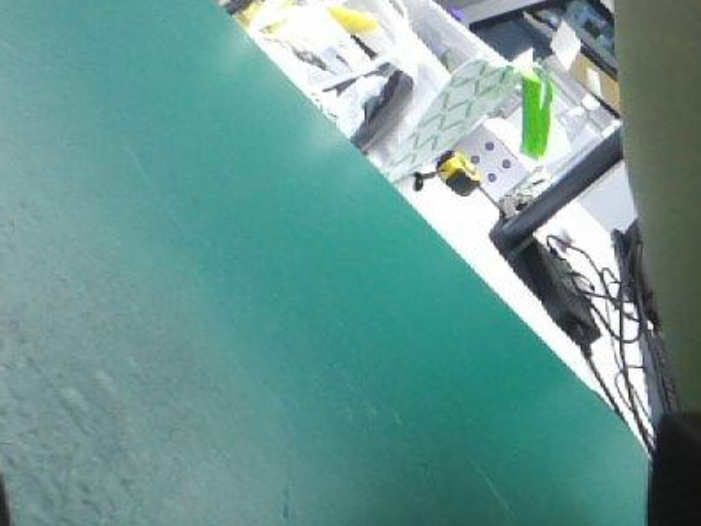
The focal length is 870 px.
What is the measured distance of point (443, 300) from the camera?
672 mm

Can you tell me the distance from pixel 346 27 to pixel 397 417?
55.8cm

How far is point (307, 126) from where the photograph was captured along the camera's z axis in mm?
733

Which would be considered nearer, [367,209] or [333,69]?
[367,209]

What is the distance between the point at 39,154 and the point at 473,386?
0.323m

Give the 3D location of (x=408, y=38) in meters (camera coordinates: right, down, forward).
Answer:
(0.061, -0.242, 0.942)

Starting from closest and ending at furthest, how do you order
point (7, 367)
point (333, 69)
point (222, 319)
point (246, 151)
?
point (7, 367) → point (222, 319) → point (246, 151) → point (333, 69)

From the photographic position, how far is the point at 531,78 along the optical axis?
40.46 inches

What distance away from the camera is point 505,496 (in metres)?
0.528

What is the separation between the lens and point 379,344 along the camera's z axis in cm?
55.3

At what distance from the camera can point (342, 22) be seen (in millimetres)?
942

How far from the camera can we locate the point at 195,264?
1.542 feet

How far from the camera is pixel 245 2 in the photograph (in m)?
0.974

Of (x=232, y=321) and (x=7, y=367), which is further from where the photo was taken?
(x=232, y=321)

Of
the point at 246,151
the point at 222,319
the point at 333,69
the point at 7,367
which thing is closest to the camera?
the point at 7,367

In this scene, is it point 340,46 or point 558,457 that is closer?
point 558,457

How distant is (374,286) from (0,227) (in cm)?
28.2

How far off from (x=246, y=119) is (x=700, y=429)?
572 mm

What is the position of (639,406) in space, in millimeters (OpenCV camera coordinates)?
(402, 200, 1242)

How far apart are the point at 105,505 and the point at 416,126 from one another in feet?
2.266

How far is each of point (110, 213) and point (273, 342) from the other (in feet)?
0.360

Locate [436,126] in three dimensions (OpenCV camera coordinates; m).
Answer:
(0.096, -0.154, 0.990)

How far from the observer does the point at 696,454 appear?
10.7 centimetres
